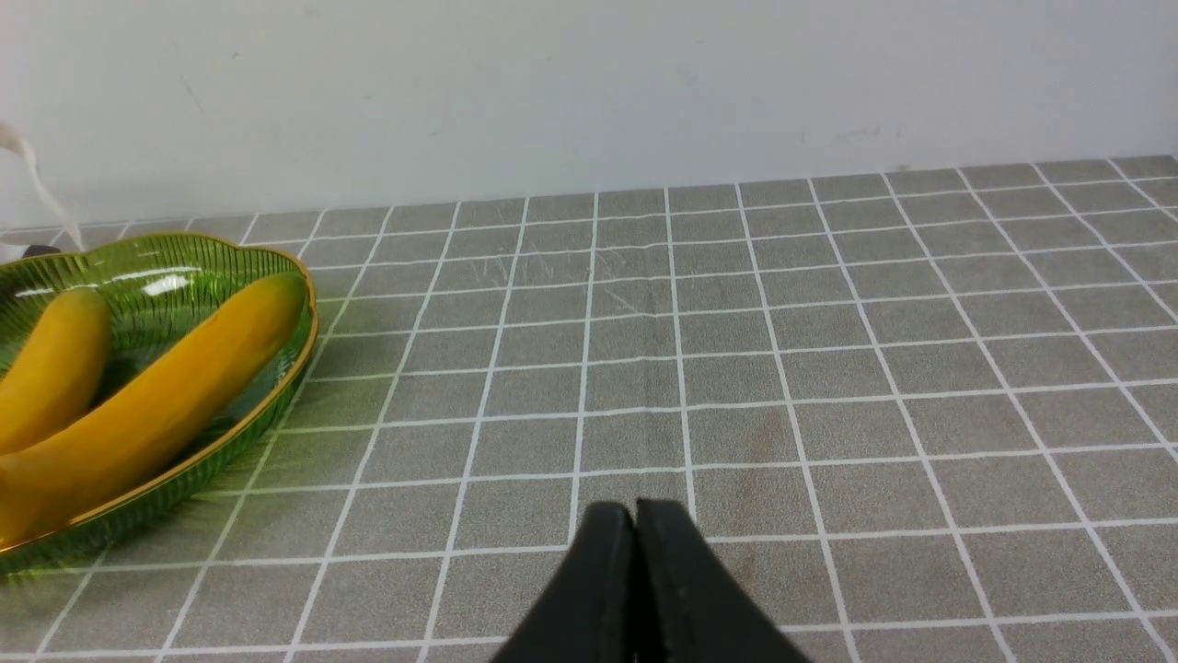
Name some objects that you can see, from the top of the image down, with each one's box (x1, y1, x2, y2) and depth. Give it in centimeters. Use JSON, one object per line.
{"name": "green bowl", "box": [0, 233, 318, 574], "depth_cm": 47.3}
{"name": "yellow squash", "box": [0, 273, 306, 546], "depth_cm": 36.0}
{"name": "yellow squash", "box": [0, 288, 111, 455], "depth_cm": 39.4}

